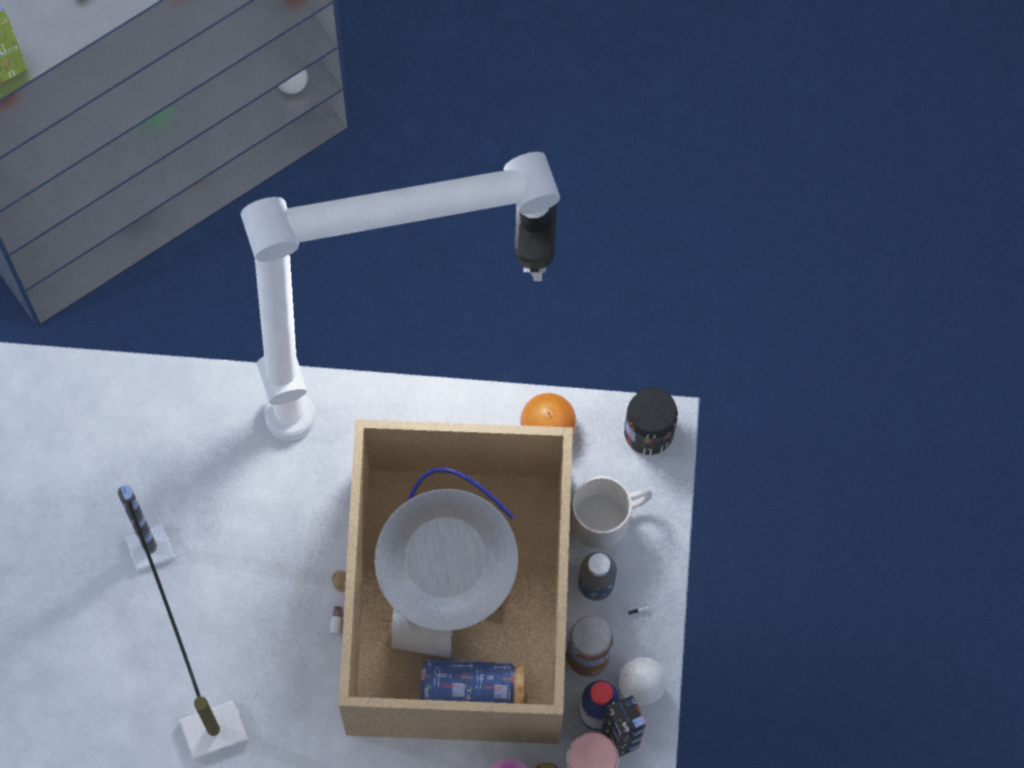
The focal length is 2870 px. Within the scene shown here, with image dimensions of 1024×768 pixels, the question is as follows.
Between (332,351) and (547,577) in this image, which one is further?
(332,351)

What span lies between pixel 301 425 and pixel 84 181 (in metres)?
0.83

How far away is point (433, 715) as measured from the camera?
387.1 cm

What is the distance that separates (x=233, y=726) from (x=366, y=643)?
0.726 ft

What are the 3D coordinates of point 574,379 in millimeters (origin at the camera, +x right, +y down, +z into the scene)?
(110, -8, 5030)

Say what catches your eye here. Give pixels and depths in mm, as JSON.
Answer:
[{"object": "plate", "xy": [446, 559], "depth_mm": 3966}, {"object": "bottle", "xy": [597, 576], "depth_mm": 4009}]

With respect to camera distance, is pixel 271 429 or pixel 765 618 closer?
pixel 271 429

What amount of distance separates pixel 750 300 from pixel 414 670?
1.28 meters

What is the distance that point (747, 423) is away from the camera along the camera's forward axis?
16.434 feet

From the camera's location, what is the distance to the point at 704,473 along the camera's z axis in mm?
4981

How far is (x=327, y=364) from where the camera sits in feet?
16.52

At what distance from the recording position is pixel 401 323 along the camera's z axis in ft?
16.59

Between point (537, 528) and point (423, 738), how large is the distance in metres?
0.34

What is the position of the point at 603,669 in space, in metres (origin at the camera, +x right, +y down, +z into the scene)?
(0.129, 0.404, 4.056)

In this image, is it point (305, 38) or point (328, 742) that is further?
point (305, 38)

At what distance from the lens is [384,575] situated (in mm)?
3945

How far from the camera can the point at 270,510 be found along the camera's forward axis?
4.14m

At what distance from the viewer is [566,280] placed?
5085mm
